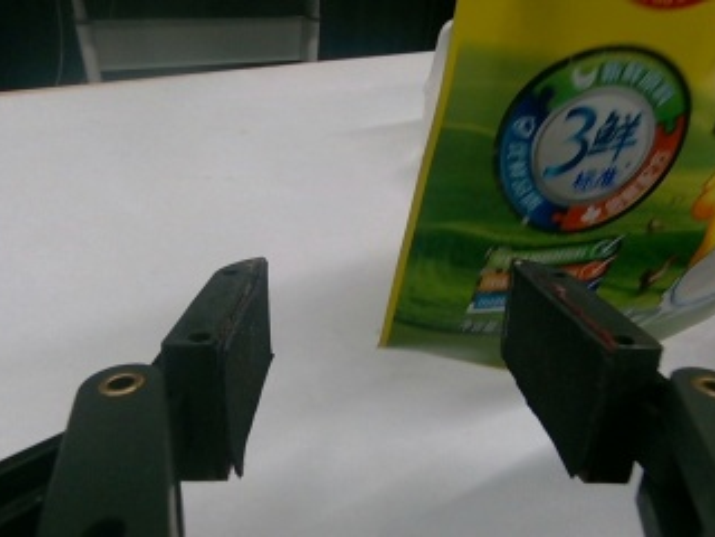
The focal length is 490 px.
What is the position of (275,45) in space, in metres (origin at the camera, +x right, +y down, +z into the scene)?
(-0.281, -0.763, 1.653)

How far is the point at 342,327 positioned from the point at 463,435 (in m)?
0.07

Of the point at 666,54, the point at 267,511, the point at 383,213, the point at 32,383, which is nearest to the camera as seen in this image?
the point at 666,54

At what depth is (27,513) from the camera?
6.1cm

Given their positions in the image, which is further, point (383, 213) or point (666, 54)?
point (383, 213)

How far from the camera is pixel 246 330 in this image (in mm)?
84

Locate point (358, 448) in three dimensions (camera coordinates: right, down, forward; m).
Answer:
(0.000, 0.068, 0.183)

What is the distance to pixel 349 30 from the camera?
1695 millimetres

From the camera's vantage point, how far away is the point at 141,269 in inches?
9.49

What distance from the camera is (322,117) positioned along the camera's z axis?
40.6cm

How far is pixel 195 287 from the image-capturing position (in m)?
0.24

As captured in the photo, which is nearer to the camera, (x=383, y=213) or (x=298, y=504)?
(x=298, y=504)

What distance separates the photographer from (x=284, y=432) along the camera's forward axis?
18.4cm

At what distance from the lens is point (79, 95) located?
1.257 ft

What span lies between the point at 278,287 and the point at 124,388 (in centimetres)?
17.7

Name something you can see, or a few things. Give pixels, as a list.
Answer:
- pouch (595, 168)

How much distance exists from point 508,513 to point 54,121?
0.38 metres

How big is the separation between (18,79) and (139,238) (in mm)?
1576
